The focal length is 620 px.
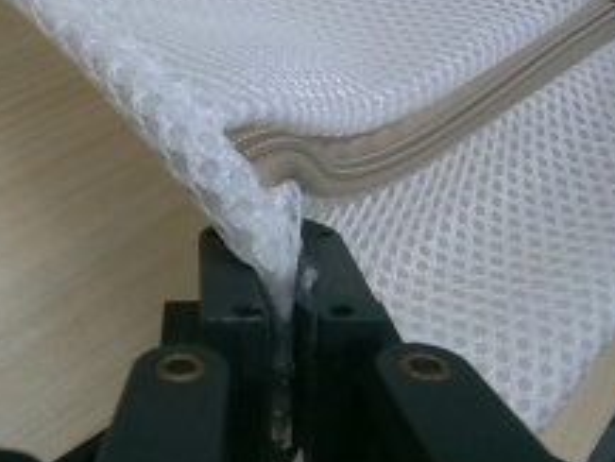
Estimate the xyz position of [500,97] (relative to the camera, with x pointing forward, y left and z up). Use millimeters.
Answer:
(173, -50, 36)

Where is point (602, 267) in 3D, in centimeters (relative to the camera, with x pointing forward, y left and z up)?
(14.8, -6.5, -0.8)

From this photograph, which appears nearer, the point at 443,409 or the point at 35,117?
the point at 443,409

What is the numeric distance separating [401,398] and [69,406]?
75 millimetres

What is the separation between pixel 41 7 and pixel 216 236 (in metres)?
0.046

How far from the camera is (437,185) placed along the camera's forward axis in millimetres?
150

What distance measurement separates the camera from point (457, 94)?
165 millimetres

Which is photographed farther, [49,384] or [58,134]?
[58,134]

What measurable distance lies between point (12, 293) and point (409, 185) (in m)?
0.090

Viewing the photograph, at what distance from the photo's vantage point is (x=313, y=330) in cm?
8.0

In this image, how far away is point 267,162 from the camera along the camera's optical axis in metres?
0.107

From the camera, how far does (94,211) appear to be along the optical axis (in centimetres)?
13.5

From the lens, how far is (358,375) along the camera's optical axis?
79 mm

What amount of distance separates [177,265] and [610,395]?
0.400 ft

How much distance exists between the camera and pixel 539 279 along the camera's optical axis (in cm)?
13.8

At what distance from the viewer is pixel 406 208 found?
0.140 metres

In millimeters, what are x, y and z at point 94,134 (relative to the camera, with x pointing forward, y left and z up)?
(144, 52, 23)

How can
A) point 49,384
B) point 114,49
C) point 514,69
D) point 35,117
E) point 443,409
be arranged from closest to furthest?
1. point 443,409
2. point 114,49
3. point 49,384
4. point 35,117
5. point 514,69

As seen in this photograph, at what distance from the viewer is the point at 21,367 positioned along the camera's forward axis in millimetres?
113

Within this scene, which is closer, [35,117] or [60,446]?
[60,446]

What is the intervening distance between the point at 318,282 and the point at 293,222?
12mm

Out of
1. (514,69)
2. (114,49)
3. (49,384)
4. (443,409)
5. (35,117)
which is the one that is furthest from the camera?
(514,69)
